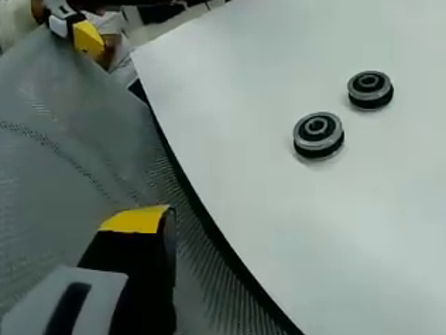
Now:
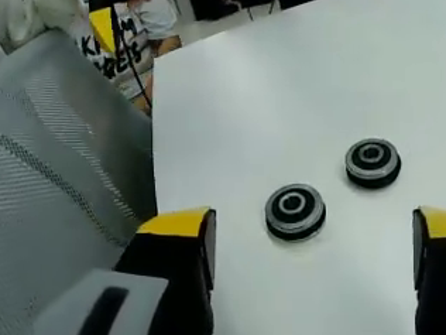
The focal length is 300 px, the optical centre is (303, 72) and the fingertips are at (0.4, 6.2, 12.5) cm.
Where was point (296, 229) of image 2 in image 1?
[323, 145]
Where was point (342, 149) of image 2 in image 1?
[342, 81]
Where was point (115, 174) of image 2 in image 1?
[122, 148]
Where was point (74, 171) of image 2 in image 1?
[82, 148]
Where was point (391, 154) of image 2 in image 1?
[385, 80]
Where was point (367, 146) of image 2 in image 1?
[364, 76]
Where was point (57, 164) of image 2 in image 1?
[67, 144]
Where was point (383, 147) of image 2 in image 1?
[377, 76]
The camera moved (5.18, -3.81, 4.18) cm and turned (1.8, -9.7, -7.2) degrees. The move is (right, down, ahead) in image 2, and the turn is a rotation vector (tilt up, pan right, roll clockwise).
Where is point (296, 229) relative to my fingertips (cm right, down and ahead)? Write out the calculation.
In image 1: (323, 145)
Lens distortion: noticeable, but triangulation still works here
Corrected for the turn = (323, 145) rotated by (-1.8, 9.7, 7.2) degrees = (365, 162)
Disparity in x = 365 - 296 = 69 px
Pixels from centre = 365 - 303 = 62 px
Depth = (focal length * move right - pixels from centre * move ahead) / disparity = (300 * 5.18 - 62 * 4.18) / 69 = (1554 - 259.16) / 69 = 1294.84 / 69 = 18.8 cm
Right of the camera ~ -0.5 cm
Down from the camera ~ 11.0 cm
Offset = (right, down, depth) - fingertips = (-0.5, 11.0, 18.8) - (0.4, 6.2, 12.5) = (-0.9, 4.8, 6.3) cm
Between the fingers? no
